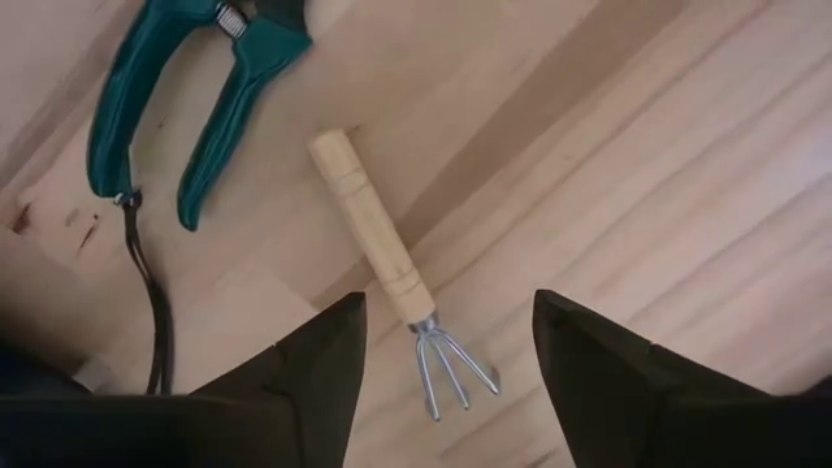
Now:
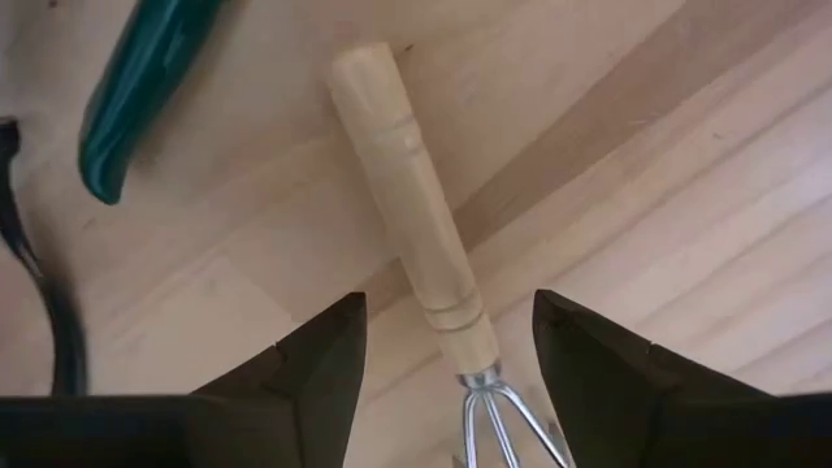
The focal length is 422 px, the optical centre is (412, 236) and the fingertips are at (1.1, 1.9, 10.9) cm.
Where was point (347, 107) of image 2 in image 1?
[321, 166]
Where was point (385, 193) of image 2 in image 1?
[348, 212]
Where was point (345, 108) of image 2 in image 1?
[320, 166]
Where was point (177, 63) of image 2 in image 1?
[229, 149]
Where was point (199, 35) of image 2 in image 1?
[240, 130]
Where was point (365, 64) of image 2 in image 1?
[330, 142]
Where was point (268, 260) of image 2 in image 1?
[284, 259]
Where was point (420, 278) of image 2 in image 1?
[376, 264]
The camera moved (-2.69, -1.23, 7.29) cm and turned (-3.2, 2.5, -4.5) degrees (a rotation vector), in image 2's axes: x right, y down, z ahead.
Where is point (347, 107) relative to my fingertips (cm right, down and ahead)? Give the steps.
In image 1: (321, 166)
Lens distortion: small
Without the rotation = (321, 166) rotated by (3.2, -2.5, 4.5) degrees = (307, 133)
Parallax in x = 307 - 347 = -40 px
Pixels from centre = 307 - 412 = -105 px
Depth = (focal length * move right - pixels from centre * move ahead) / parallax = (422 * (-2.69) - (-105) * 7.29) / (-40) = (-1135.18 - (-765.45)) / (-40) = -369.73 / (-40) = 9.2 cm
Right of the camera = (x - centre x) * depth / focal length = (347 - 412) * 9.2 / 422 = -1.4 cm
Down from the camera = (y - centre y) * depth / focal length = (107 - 236) * 9.2 / 422 = -2.8 cm
Offset = (right, down, depth) - fingertips = (-1.4, -2.8, 9.2) - (1.1, 1.9, 10.9) = (-2.5, -4.7, -1.7) cm
Between the fingers? no
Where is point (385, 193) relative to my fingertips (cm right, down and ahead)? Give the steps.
In image 1: (348, 212)
Lens distortion: small
Without the rotation = (348, 212) rotated by (3.2, -2.5, 4.5) degrees = (332, 182)
Parallax in x = 332 - 385 = -53 px
Pixels from centre = 332 - 412 = -80 px
Depth = (focal length * move right - pixels from centre * move ahead) / parallax = (422 * (-2.69) - (-80) * 7.29) / (-53) = (-1135.18 - (-583.2)) / (-53) = -551.98 / (-53) = 10.4 cm
Right of the camera = (x - centre x) * depth / focal length = (385 - 412) * 10.4 / 422 = -0.7 cm
Down from the camera = (y - centre y) * depth / focal length = (193 - 236) * 10.4 / 422 = -1.1 cm
Offset = (right, down, depth) - fingertips = (-0.7, -1.1, 10.4) - (1.1, 1.9, 10.9) = (-1.8, -3.0, -0.5) cm
Between the fingers? no
